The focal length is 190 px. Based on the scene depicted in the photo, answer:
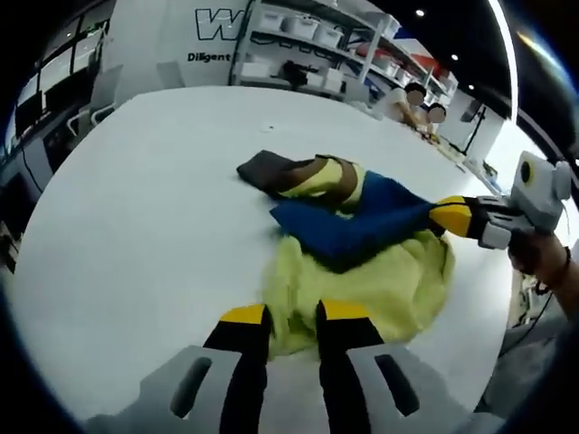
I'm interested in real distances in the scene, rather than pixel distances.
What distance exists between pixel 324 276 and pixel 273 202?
0.328 feet

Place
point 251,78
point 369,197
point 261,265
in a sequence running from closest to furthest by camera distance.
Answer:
point 261,265 → point 369,197 → point 251,78

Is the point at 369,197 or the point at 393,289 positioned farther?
the point at 369,197

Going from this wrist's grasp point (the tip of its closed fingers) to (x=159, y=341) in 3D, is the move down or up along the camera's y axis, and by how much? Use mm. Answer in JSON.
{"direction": "down", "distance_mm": 32}

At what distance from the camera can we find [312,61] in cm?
207.0

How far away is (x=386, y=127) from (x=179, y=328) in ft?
3.395

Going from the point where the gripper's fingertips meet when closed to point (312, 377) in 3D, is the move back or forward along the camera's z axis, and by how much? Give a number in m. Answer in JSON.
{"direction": "back", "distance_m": 0.031}

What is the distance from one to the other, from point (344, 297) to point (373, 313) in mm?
26

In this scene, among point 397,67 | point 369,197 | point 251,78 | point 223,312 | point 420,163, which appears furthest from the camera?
point 397,67

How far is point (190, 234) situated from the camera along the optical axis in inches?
5.91

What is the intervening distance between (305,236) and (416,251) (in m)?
0.115

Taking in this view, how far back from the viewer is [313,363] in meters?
0.101

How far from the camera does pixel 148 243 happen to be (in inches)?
5.13

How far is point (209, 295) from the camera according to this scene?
120mm

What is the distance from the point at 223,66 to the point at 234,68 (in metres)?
0.146

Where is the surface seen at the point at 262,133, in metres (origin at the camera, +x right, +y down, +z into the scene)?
(-0.058, -0.156, 0.333)

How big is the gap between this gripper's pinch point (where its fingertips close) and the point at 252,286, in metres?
0.029

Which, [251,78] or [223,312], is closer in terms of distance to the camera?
[223,312]

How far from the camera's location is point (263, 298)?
0.128 metres

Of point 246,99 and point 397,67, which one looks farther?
point 397,67

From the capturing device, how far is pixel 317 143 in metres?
0.355

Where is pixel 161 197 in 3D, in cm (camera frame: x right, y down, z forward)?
(-14.1, -2.0, 16.9)

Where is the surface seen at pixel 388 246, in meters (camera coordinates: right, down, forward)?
(0.088, 0.028, 0.162)

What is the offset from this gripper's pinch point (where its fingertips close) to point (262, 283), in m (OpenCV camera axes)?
(-0.021, 0.000, 0.013)

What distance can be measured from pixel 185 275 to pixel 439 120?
99.73 inches

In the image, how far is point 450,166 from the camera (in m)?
0.744

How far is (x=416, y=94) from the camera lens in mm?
1391
